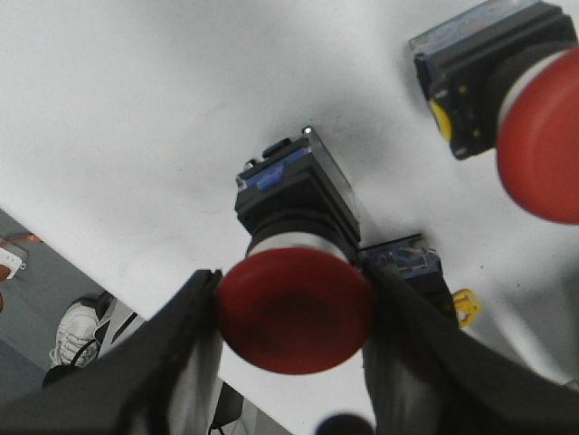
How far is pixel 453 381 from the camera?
68 millimetres

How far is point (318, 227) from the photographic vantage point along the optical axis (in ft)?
0.415

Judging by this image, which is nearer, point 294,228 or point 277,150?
point 294,228

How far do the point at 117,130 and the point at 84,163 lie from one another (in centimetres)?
2.0

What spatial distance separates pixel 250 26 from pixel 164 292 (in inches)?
4.65

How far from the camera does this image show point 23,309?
117.3cm

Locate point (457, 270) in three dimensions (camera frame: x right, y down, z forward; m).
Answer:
(0.073, 0.032, 0.194)

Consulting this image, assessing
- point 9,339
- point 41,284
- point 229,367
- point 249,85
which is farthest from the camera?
point 9,339

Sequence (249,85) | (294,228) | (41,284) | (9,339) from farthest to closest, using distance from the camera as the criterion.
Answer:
1. (9,339)
2. (41,284)
3. (249,85)
4. (294,228)

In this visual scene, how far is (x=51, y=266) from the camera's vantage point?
1099mm

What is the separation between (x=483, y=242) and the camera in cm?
18.7

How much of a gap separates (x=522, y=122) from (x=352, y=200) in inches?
3.22

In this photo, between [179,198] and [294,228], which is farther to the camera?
[179,198]

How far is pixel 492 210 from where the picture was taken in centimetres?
18.0

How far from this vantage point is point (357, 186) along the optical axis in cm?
17.4

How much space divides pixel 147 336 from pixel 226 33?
0.332ft

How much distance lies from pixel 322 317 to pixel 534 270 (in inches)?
5.25

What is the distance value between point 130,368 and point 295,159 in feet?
0.279

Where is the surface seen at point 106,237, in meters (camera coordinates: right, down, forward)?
(-0.075, 0.017, 0.183)

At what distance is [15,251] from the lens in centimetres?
105.1

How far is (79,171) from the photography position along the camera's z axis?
0.169m

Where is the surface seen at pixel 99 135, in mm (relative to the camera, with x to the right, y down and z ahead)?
(-69, -22, 162)

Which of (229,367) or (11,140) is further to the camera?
(229,367)
